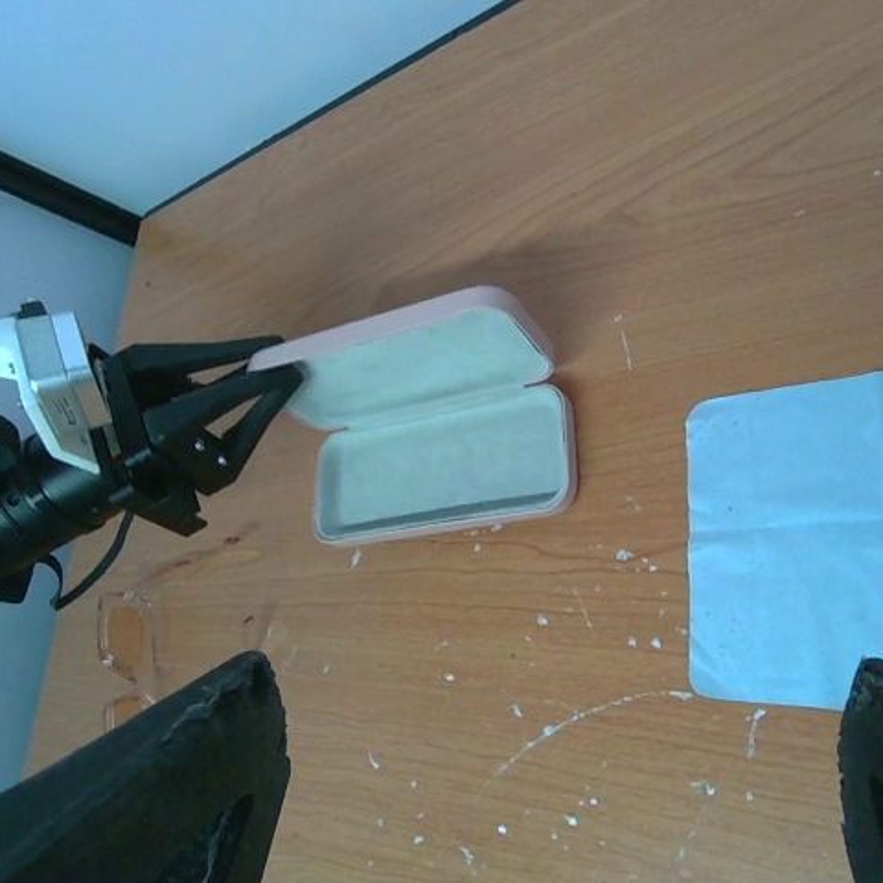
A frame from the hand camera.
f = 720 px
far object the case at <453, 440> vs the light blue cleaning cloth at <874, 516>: The case
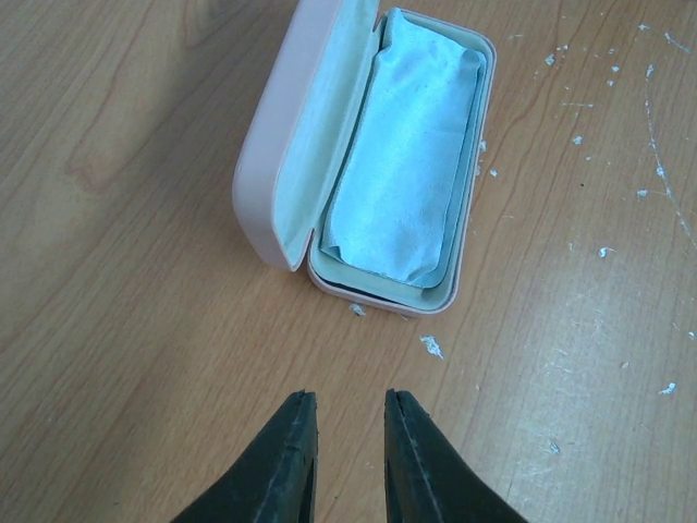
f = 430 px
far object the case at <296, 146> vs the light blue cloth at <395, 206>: The light blue cloth
